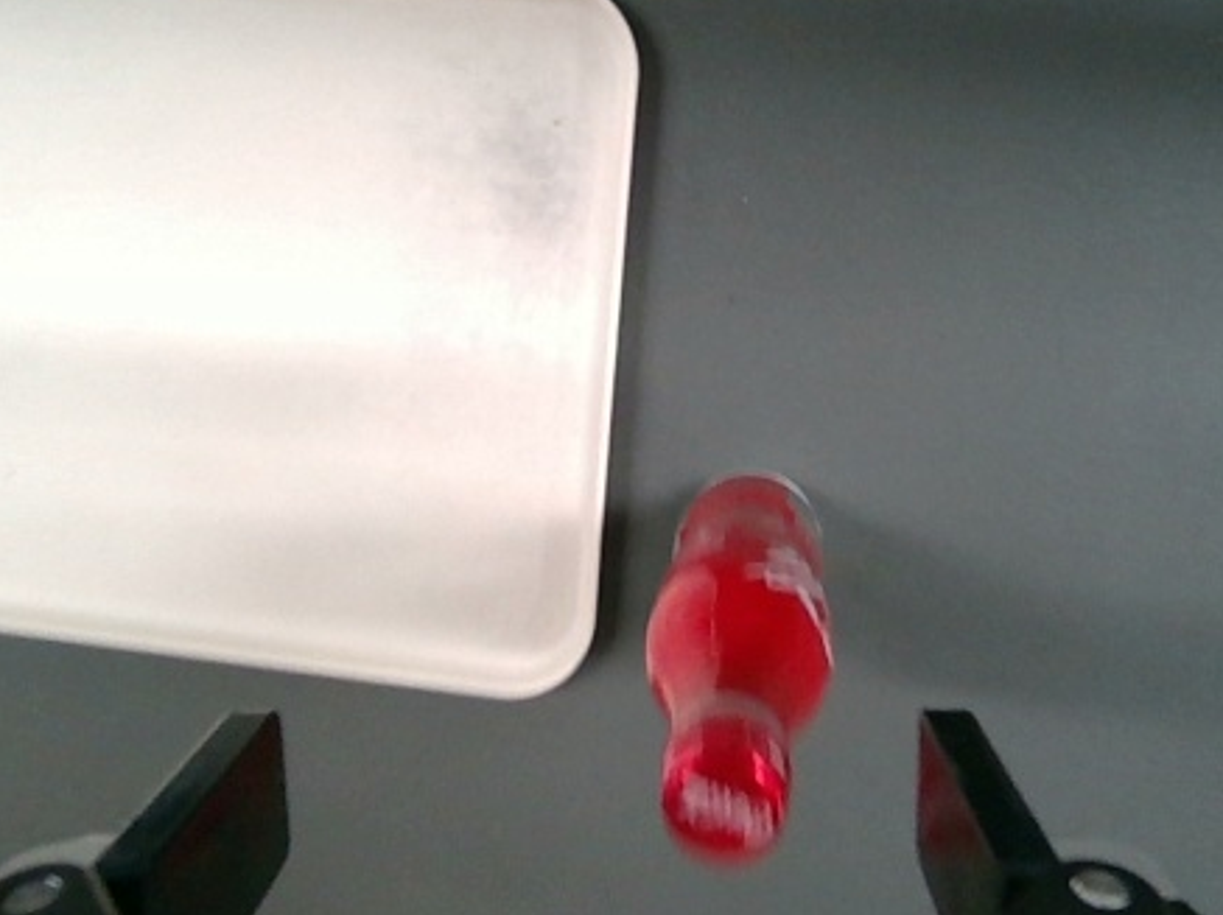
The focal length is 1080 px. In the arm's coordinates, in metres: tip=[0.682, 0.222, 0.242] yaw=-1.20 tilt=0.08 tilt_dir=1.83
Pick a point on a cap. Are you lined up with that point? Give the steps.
Cap: at (726, 787)
Spot straight below the gripper: (688, 424)
Offset right in the picture ≈ 0.018 m
Offset up in the picture ≈ -0.043 m
Picture right, in the arm's axes = (cos(yaw), sin(yaw)) = (cos(-1.20), sin(-1.20)) = (0.362, -0.932)
Picture up, in the arm's axes = (-sin(yaw), cos(yaw)) = (0.932, 0.362)
Move = offset right * picture right + offset up * picture up = 0.018 * (0.362, -0.932) + (-0.043) * (0.932, 0.362) = (-0.034, -0.032) m
Goal = tip + move = (0.682, 0.222) + (-0.034, -0.032) = (0.648, 0.190) m
Distance to move = sqrt((-0.034)^2 + (-0.032)^2) = 0.047 m
Lined up (within 0.02 m)? 0.047 >= 0.02, so no
